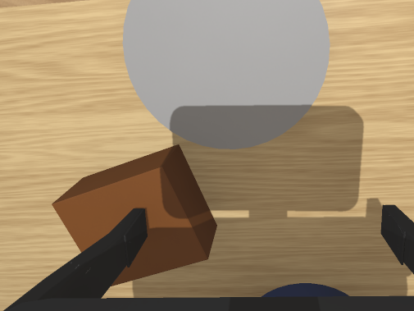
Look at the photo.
The coaster at (226,43) left of the gripper? Format: JSON
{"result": true}
the depth at the coaster at (226,43) in inches? Format: JSON
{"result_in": 5.3}
